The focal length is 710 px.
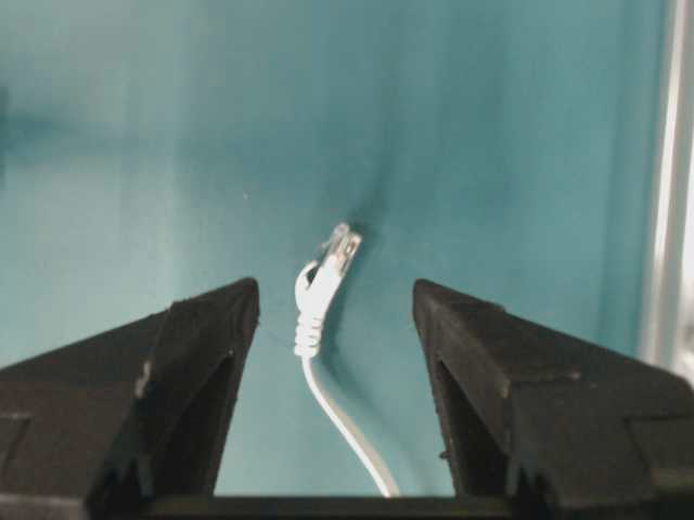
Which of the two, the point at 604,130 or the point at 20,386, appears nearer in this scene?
the point at 20,386

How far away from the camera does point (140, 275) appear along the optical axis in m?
0.217

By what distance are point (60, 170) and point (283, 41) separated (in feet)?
0.259

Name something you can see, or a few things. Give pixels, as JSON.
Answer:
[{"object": "cable", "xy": [320, 324]}]

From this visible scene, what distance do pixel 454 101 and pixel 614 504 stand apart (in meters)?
0.152

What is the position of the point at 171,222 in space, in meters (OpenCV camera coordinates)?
(-0.052, -0.014, 0.214)

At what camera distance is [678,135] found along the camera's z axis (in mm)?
190

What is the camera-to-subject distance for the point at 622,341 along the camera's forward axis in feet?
0.667

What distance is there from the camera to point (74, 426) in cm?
7.6

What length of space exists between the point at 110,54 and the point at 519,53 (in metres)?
0.121

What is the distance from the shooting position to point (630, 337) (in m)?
0.203

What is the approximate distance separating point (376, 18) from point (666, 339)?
0.123 meters

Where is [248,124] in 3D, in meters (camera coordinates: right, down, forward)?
(-0.028, -0.043, 0.209)

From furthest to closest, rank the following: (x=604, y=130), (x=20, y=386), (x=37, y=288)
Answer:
(x=37, y=288) → (x=604, y=130) → (x=20, y=386)

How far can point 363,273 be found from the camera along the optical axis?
0.688 ft

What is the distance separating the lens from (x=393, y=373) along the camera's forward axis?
212 millimetres

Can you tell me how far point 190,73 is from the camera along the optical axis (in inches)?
8.25

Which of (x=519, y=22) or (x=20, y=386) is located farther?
(x=519, y=22)
